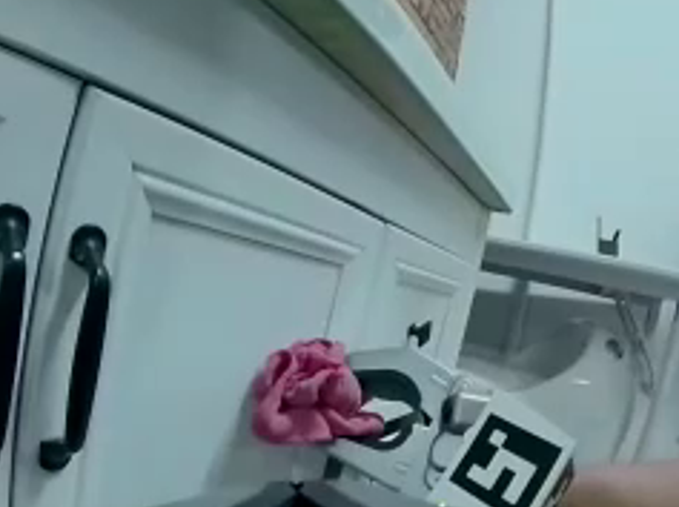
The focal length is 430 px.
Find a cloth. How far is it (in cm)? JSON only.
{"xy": [307, 396], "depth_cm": 29.3}
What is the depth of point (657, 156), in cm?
115.5
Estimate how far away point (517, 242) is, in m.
0.869
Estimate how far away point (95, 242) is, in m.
0.190
